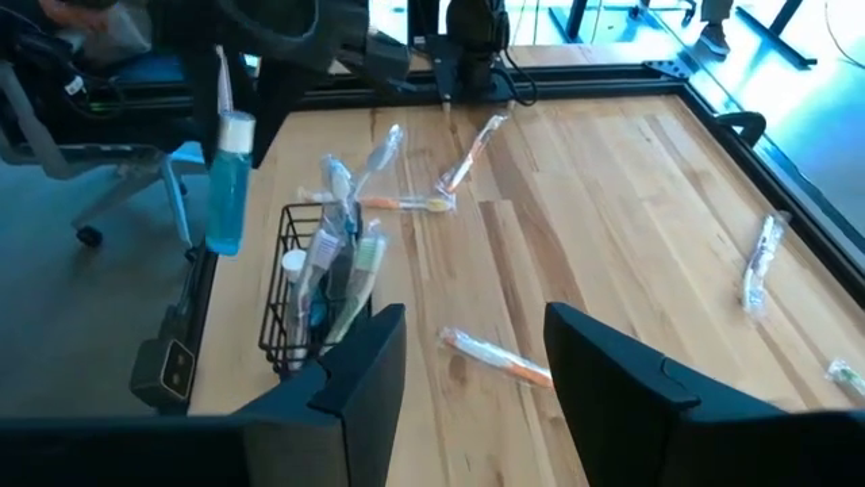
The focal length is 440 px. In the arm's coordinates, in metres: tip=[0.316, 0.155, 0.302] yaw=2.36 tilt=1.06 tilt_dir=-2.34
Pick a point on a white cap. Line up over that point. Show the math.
White cap: pixel (237, 133)
Spot straight below the gripper: below the image
Error right in the image ≈ -0.134 m
Error up in the image ≈ 0.159 m
Image right, in the arm's axes = (cos(yaw), sin(yaw)) = (cos(2.36), sin(2.36)) = (-0.710, 0.704)
Image up, in the arm's axes = (-sin(yaw), cos(yaw)) = (-0.704, -0.710)
Move = error right × image right + error up × image up = -0.134 × (-0.710, 0.704) + 0.159 × (-0.704, -0.710) = (-0.017, -0.207) m
Goal = tip + move = (0.316, 0.155) + (-0.017, -0.207) = (0.299, -0.052) m
Length of the move = √((-0.017)² + (-0.207)²) = 0.208 m
Already lined up (within 0.02 m)? 0.208 ≥ 0.02, so no
